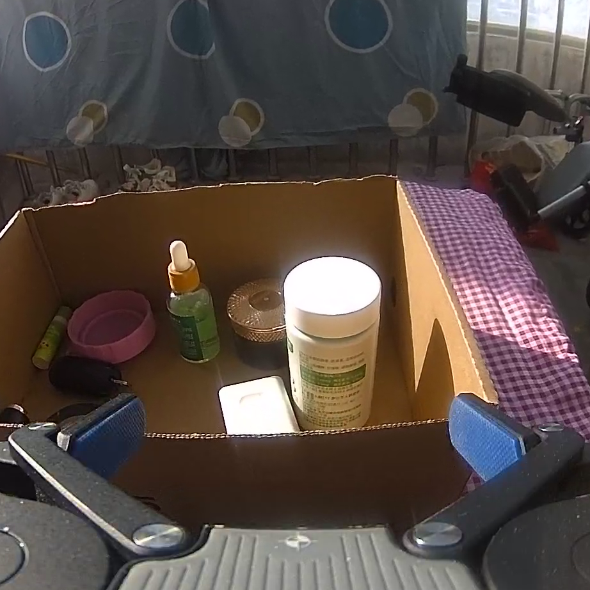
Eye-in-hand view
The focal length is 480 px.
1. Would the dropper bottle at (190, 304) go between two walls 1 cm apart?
nope
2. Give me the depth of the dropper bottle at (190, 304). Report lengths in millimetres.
approximately 308 mm
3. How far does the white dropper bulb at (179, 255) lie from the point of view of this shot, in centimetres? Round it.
approximately 29 cm
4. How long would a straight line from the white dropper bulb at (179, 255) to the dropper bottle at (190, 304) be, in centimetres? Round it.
approximately 4 cm
